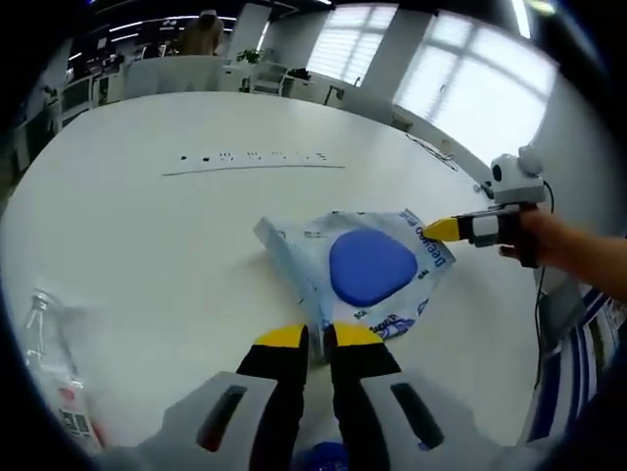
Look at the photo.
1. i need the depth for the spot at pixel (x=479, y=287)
Approximately 24.9 centimeters.
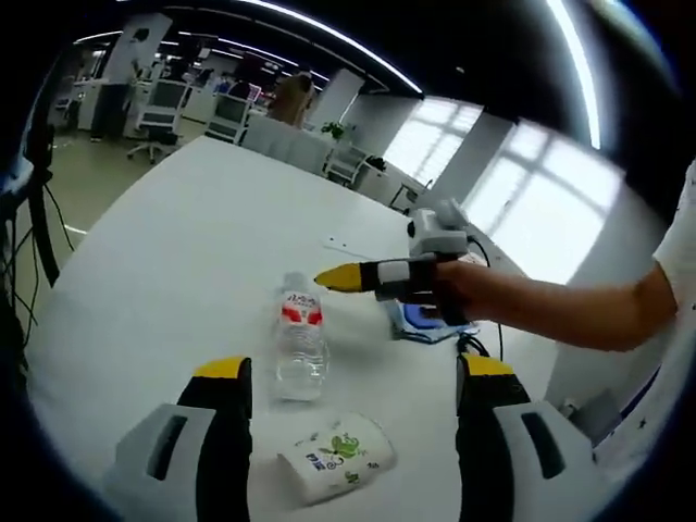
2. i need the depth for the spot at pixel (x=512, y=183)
Approximately 222.6 centimeters.
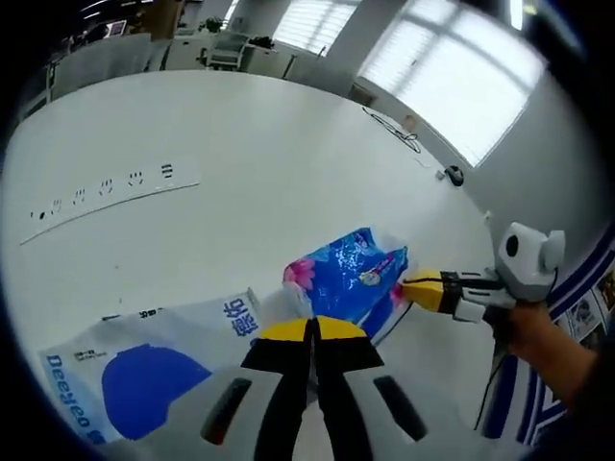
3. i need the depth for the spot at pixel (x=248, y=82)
Approximately 51.3 centimeters.
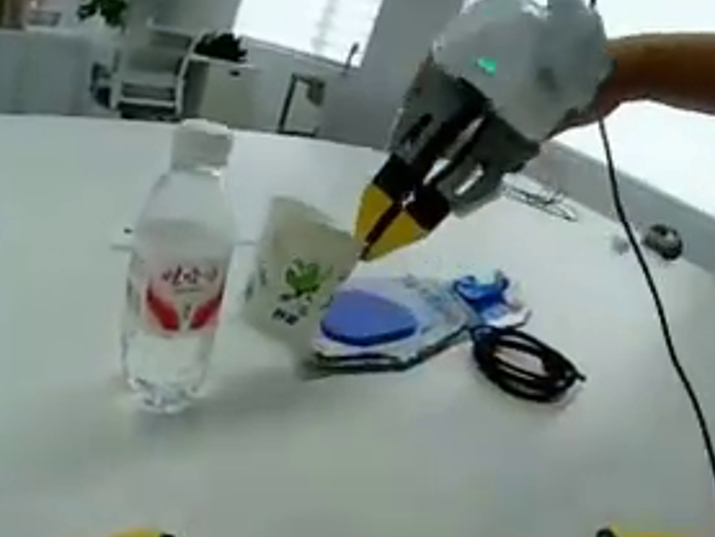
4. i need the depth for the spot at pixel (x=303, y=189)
Approximately 91.2 centimeters.
